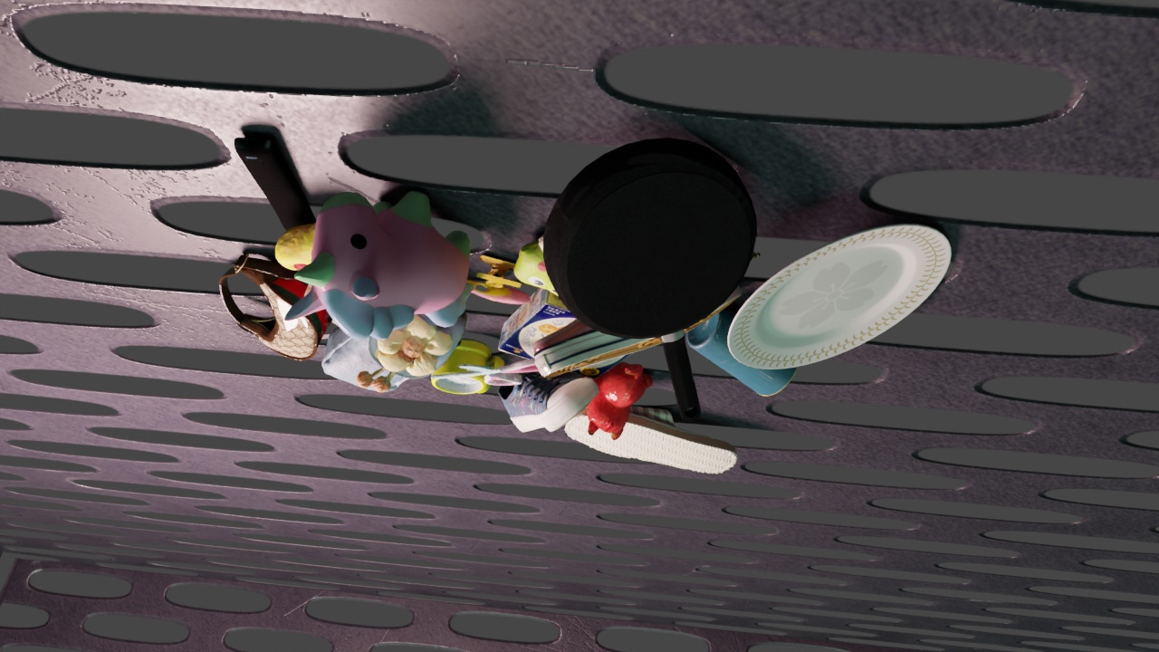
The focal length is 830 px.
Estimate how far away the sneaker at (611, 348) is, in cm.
91.5
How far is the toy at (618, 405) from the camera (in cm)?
112.6
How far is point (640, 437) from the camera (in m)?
1.258
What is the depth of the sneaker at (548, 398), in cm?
113.3
